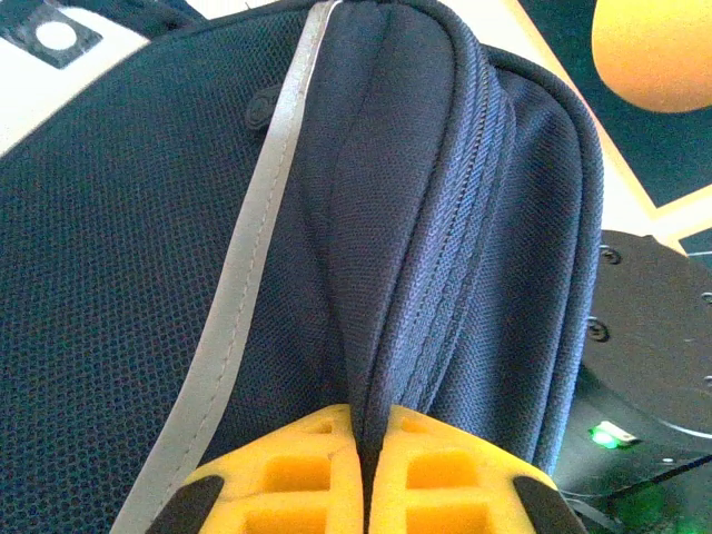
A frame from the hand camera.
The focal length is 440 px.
<question>which one is more distant pixel (239, 199) or pixel (451, 319)</question>
<answer>pixel (239, 199)</answer>
<question>Work out how far pixel (494, 391) is from the camera's viewpoint. Give it in centimeters.</question>
<answer>9.9</answer>
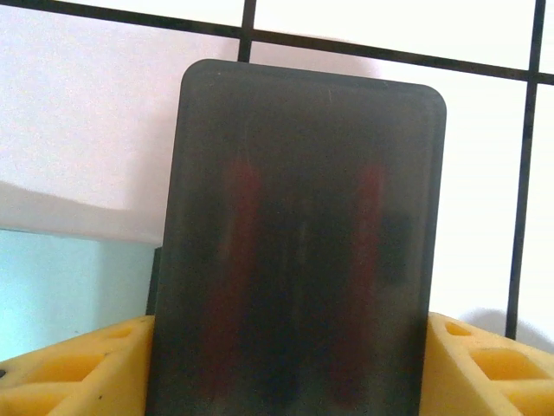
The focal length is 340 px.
<question>which one is more distant pixel (266, 237) or pixel (161, 29)</question>
<answer>pixel (161, 29)</answer>
<question>Work out how far pixel (417, 256) is from the camera's viewpoint. Give it in centimeters.</question>
<answer>8.2</answer>
